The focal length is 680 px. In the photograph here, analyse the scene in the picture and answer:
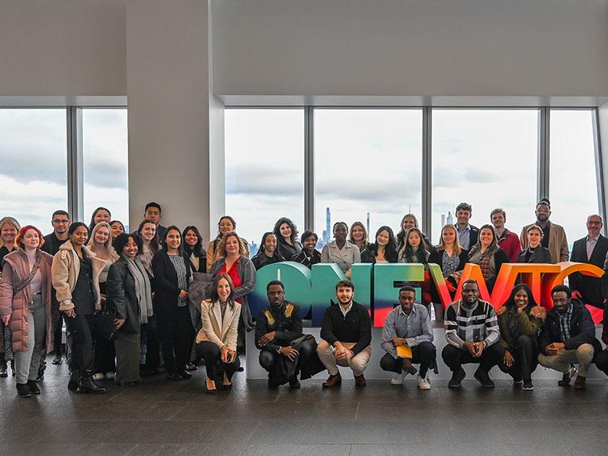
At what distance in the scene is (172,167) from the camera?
9.62 m

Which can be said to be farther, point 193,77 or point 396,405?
point 193,77

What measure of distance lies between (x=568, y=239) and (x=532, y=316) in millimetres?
3667

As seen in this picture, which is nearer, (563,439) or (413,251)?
(563,439)

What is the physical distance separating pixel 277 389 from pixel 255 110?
497cm

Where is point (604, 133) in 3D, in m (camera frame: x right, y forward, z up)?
(4.49, 9.99, 1.41)

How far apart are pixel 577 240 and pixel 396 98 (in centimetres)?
327

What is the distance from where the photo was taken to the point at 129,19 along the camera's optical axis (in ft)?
31.5

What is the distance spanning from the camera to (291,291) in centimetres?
784

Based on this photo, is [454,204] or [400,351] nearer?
[400,351]

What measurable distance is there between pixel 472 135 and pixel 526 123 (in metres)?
0.85

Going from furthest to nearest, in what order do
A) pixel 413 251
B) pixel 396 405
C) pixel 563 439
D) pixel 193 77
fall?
pixel 193 77 → pixel 413 251 → pixel 396 405 → pixel 563 439

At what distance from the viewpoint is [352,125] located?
10.6 m

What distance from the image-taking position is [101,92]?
9982 millimetres

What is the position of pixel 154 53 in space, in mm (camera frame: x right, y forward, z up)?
(-2081, 9603, 2436)

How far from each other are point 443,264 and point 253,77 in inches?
156

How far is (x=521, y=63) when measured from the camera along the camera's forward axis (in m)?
9.65

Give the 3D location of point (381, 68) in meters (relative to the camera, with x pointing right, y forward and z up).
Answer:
(1.13, 9.77, 2.30)

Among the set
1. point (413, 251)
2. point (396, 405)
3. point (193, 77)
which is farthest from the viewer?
point (193, 77)

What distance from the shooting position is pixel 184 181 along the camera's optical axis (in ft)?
31.6

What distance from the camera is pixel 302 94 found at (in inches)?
390

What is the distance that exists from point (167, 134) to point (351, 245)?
10.4ft

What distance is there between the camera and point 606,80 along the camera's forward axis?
31.4 feet
